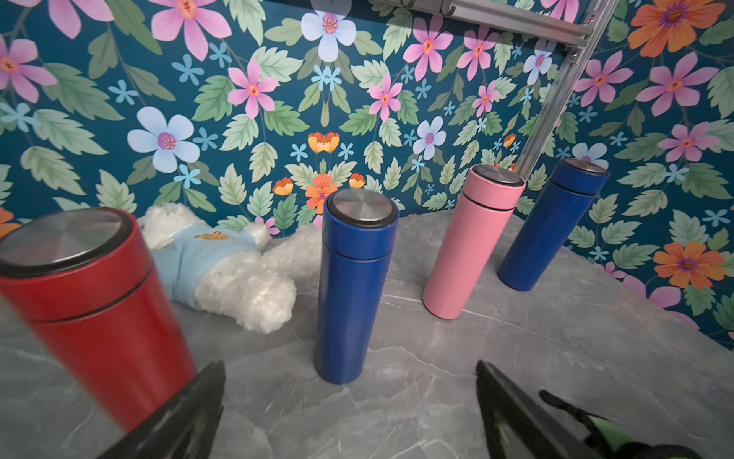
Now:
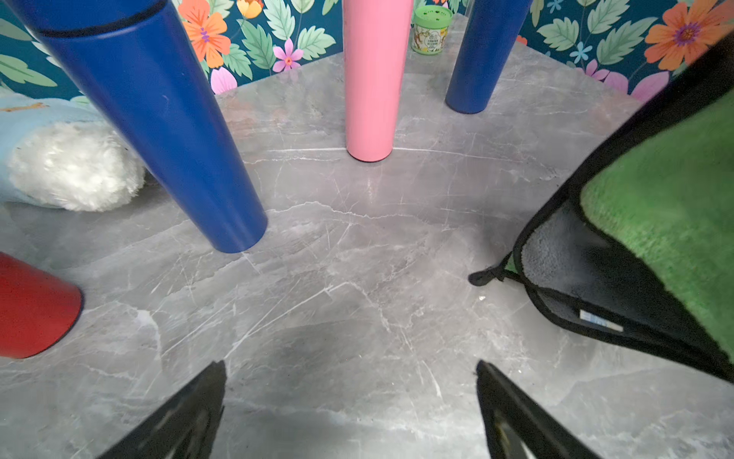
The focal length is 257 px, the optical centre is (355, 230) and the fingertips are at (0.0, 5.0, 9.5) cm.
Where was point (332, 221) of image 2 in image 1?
[418, 371]
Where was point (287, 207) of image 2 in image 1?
[378, 348]
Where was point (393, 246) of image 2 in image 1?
[475, 409]
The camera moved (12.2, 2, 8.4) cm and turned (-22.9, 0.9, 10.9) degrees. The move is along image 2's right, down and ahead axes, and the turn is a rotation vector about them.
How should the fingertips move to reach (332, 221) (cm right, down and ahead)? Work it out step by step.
Match in image 1: (418, 371)
Lens distortion: small
With the camera's turn undone = (418, 371) rotated by (22.9, -0.9, -10.9) degrees = (420, 245)
Shift in x = 420 - 332 = 88 px
Pixels from centre = 420 - 355 = 65 px
Depth = (focal length * move right - pixels from centre * move ahead) / shift = (257 * 12.2 - 65 * 8.4) / 88 = (3135.4 - 546) / 88 = 2589.4 / 88 = 29.4 cm
Right of the camera = (x - centre x) * depth / focal length = (332 - 355) * 29.4 / 257 = -2.6 cm
Down from the camera = (y - centre y) * depth / focal length = (221 - 230) * 29.4 / 257 = -1.0 cm
Offset = (right, down, depth) - fingertips = (-2.6, -1.0, 29.4) - (0.0, 5.0, 9.5) = (-2.6, -6.0, 19.9) cm
Would closing now pinch that exact spot? no
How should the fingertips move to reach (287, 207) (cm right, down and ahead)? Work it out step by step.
Match in image 1: (378, 348)
Lens distortion: small
With the camera's turn undone = (378, 348) rotated by (22.9, -0.9, -10.9) degrees = (383, 233)
Shift in x = 383 - 287 = 96 px
Pixels from centre = 383 - 355 = 28 px
Depth = (focal length * move right - pixels from centre * move ahead) / shift = (257 * 12.2 - 28 * 8.4) / 96 = (3135.4 - 235.2) / 96 = 2900.2 / 96 = 30.2 cm
Right of the camera: about -8.0 cm
Down from the camera: about -2.5 cm
Offset = (right, down, depth) - fingertips = (-8.0, -2.5, 30.2) - (0.0, 5.0, 9.5) = (-8.0, -7.5, 20.7) cm
Would closing now pinch that exact spot? no
